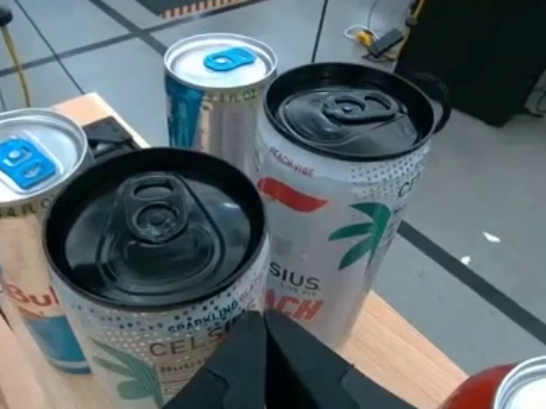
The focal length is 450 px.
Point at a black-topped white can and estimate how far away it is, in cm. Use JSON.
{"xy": [152, 261], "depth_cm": 10.4}
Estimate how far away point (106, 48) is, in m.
2.508
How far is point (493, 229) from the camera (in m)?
1.681
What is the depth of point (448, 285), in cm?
151.2
